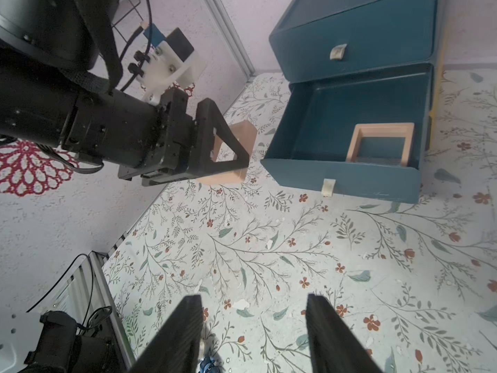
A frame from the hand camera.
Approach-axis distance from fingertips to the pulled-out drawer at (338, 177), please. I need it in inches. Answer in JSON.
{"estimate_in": 8}

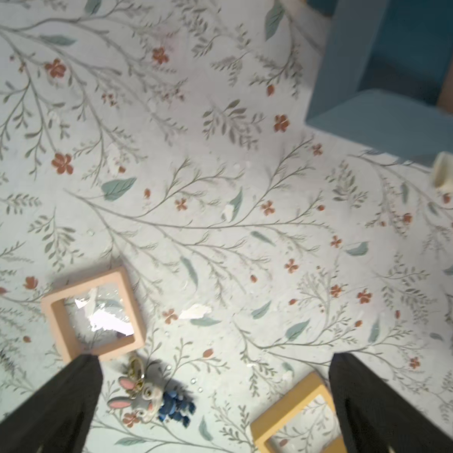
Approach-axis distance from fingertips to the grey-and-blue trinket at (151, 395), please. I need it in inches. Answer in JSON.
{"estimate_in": 3}

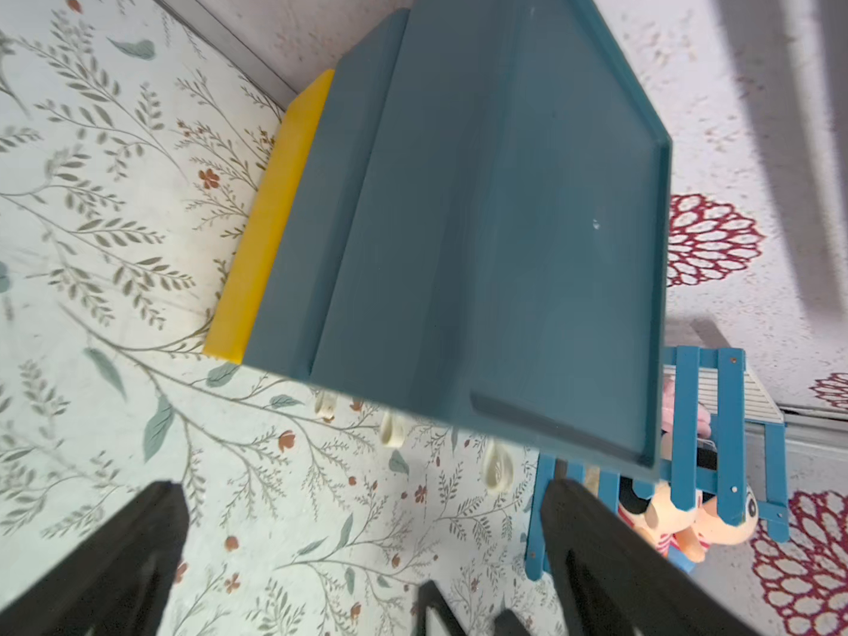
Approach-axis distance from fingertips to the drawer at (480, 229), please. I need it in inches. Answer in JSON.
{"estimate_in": 3}

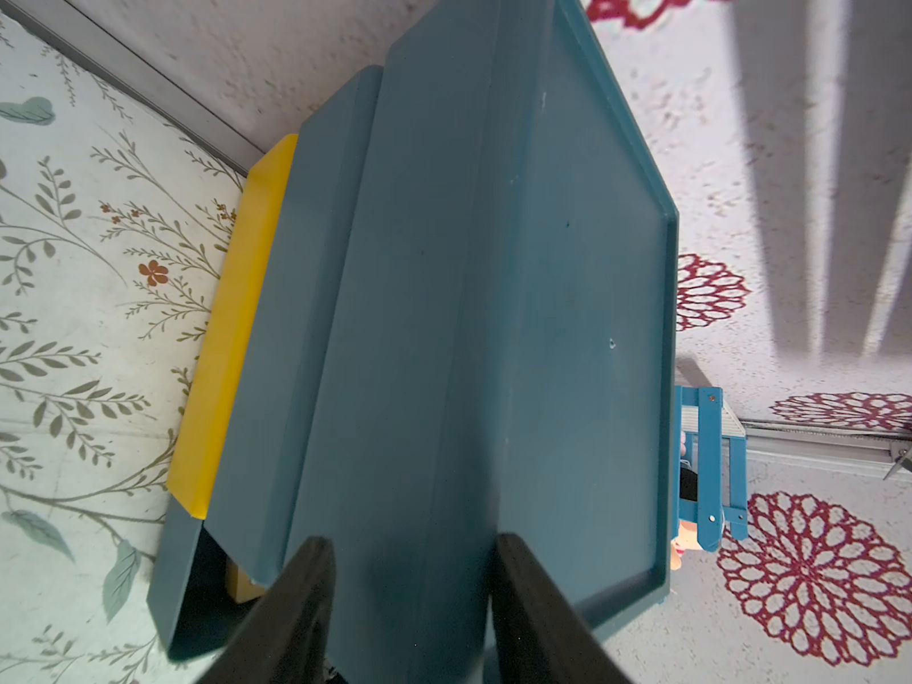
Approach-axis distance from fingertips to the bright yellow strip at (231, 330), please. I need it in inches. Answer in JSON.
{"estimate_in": 5}

